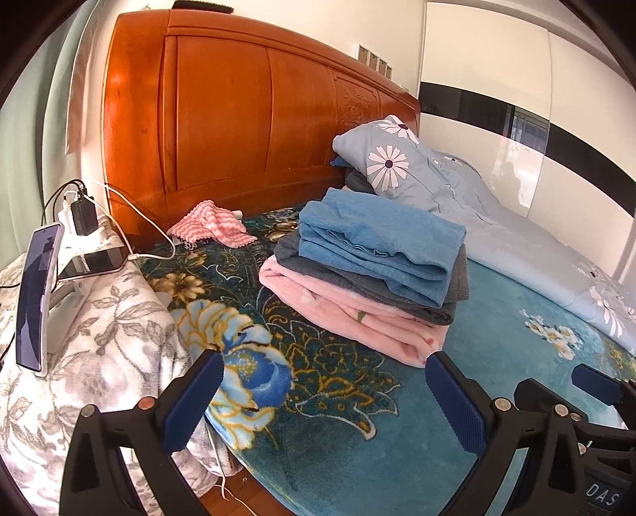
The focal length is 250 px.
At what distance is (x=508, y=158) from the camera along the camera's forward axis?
1.218 metres

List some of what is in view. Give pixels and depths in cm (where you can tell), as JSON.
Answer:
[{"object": "pink-and-white zigzag cloth", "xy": [211, 226], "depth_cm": 46.7}, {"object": "flowered cover", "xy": [99, 337]}, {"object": "bed", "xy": [358, 445], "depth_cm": 20.6}, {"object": "headboard", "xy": [247, 119], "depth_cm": 49.1}]

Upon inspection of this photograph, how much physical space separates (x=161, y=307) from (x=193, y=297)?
0.124m

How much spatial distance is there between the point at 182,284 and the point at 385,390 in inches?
13.55

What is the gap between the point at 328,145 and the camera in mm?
762

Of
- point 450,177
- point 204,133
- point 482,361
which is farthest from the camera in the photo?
point 450,177

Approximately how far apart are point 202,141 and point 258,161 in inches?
7.23

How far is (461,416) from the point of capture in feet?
0.232

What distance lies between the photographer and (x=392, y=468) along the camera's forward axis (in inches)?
7.24

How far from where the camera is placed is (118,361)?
16.0cm

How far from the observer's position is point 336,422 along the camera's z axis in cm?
22.6

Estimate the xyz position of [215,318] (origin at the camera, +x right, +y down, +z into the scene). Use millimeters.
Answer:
(-150, 54, 320)

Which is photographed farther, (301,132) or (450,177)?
(450,177)

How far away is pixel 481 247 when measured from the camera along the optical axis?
592 mm

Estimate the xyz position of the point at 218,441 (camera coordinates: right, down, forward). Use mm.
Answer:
(-113, 177, 208)

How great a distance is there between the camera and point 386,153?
664 millimetres

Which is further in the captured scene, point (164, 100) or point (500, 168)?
point (500, 168)

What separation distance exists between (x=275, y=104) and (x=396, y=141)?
41.4 centimetres
